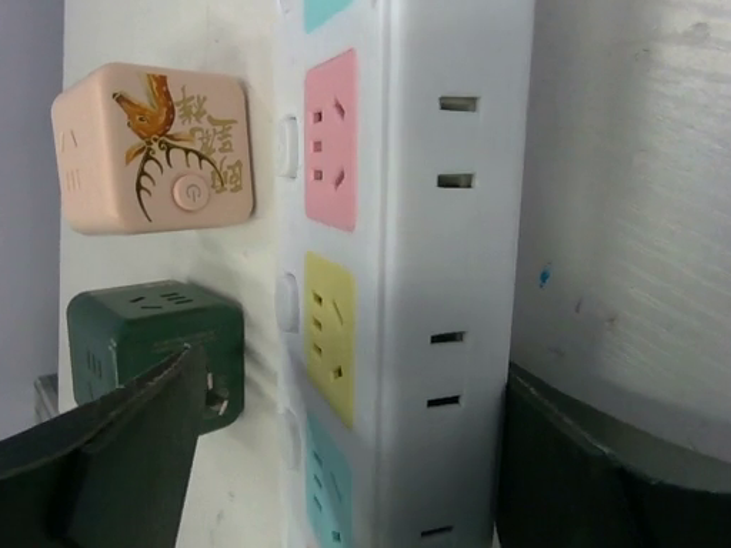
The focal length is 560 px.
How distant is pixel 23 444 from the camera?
81 millimetres

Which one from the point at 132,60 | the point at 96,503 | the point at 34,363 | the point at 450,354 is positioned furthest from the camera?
the point at 34,363

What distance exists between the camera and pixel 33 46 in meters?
0.38

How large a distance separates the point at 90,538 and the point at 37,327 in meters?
0.48

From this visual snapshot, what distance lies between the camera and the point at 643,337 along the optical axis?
121 mm

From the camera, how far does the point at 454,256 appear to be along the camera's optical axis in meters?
0.10

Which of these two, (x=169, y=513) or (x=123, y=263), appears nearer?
(x=169, y=513)

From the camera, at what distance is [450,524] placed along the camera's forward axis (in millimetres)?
110

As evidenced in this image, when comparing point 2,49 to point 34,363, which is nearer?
point 2,49

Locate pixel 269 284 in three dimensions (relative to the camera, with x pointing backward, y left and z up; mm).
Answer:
(-220, 38, -4)

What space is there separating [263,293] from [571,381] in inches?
5.03

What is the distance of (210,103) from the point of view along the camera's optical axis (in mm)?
201

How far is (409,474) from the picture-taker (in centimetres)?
10.5

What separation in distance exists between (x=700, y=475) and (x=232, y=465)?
0.23 meters

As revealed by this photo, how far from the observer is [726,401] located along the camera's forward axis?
4.38 inches

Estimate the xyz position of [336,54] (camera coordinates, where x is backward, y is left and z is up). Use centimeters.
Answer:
(-10.7, 0.6, 4.1)

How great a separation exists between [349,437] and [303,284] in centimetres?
3.9

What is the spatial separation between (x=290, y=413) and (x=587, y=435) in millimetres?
85

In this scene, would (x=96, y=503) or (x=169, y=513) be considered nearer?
(x=96, y=503)

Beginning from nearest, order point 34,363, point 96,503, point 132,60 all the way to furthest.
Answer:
point 96,503, point 132,60, point 34,363

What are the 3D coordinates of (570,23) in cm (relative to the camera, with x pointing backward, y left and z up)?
(-12.4, -4.4, 5.4)

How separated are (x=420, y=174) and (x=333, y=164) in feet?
0.07

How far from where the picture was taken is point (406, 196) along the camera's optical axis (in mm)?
95
